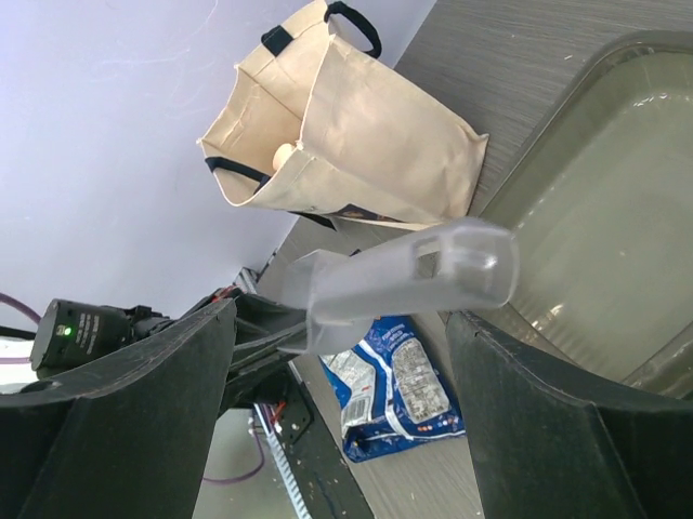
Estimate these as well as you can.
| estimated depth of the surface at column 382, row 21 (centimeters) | 73.9 |
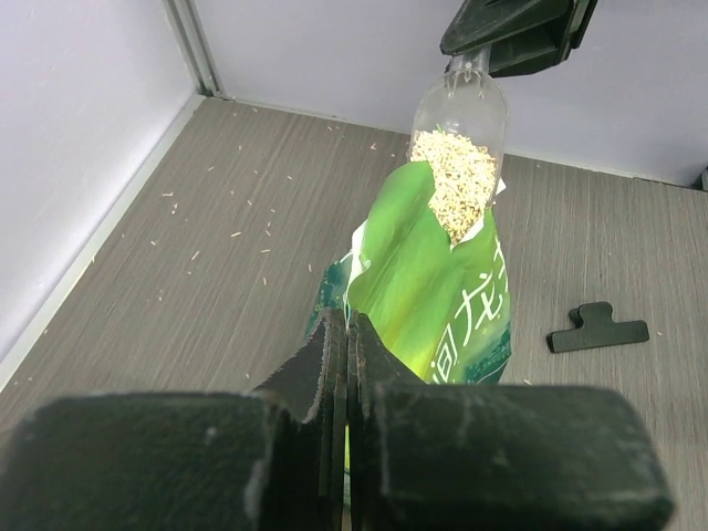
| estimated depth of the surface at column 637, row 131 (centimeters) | 54.9 |
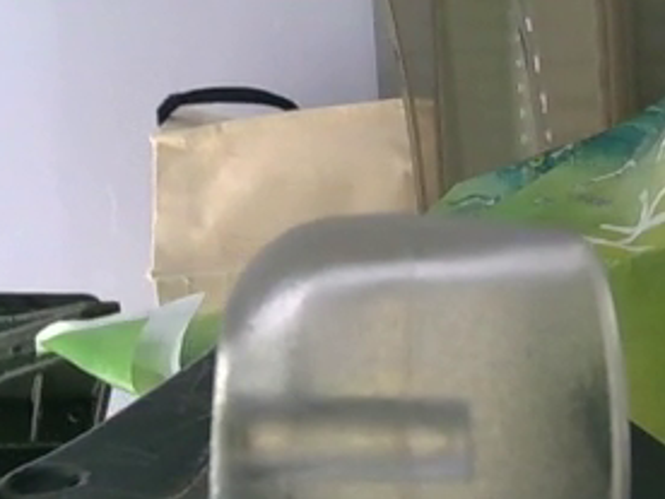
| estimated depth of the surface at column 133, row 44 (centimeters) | 107.4 |
